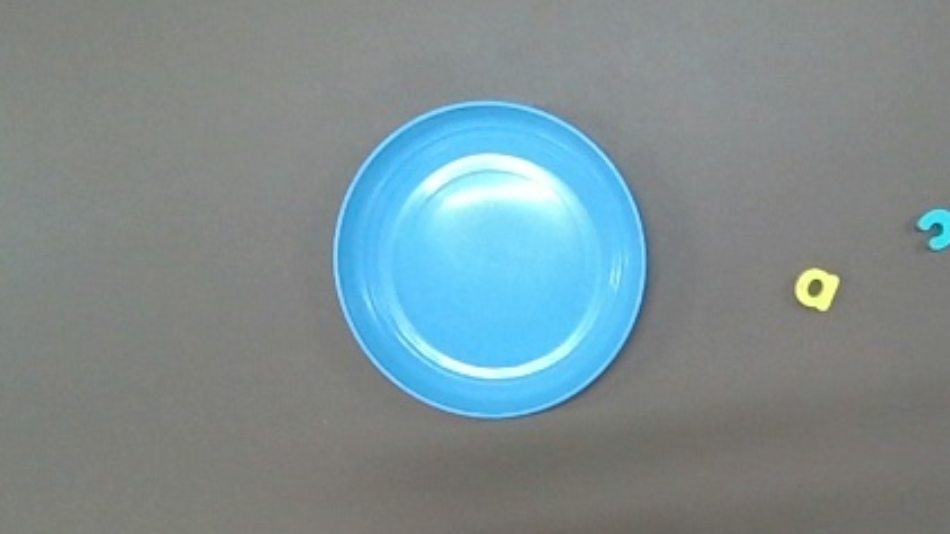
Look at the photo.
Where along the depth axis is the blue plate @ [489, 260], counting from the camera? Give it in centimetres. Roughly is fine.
56 centimetres
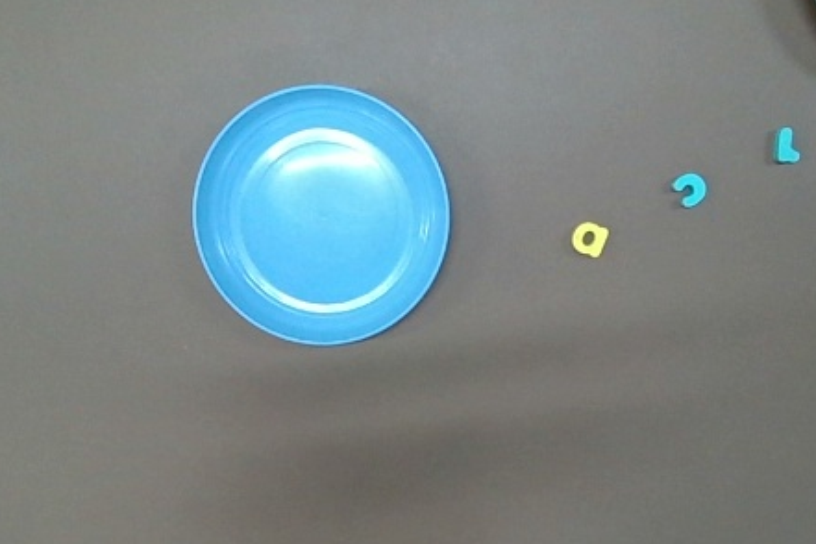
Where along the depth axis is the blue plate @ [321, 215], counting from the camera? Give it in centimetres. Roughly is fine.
56 centimetres
